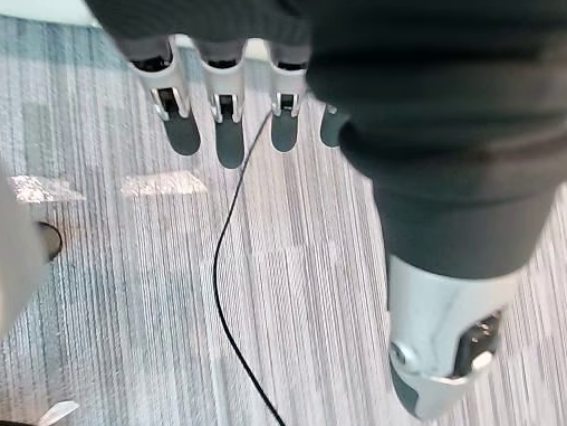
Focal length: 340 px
> From the camera, how far is the spot at (501, 412)?
99.4 cm
> Depth to the spot at (473, 352), please.
8.5 cm
> Is the spot at (96, 233) less than 30 cm away from where the picture was taken? Write 1 for yes and 0 for no.
0
